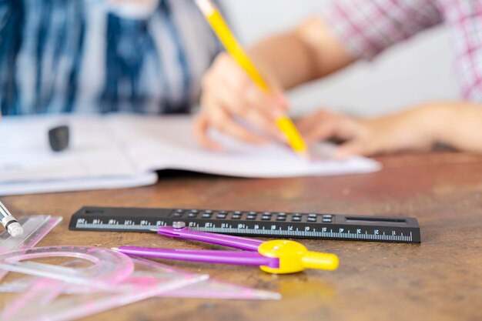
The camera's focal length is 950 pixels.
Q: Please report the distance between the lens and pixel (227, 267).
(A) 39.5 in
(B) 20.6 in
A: B
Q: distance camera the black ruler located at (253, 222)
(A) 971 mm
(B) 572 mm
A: B
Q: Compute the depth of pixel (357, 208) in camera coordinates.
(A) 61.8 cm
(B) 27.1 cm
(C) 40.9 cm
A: A
